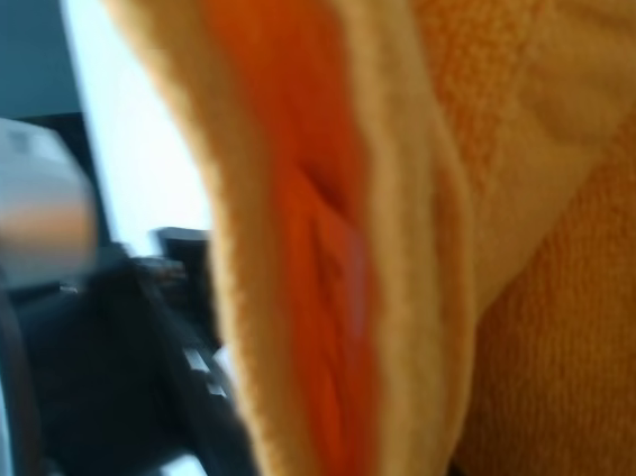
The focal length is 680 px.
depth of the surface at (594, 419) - 9.6 cm
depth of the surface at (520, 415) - 9.9 cm
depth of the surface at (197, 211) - 36.1 cm
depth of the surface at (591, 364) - 9.6 cm
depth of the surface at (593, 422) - 9.6 cm
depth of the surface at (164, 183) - 39.5 cm
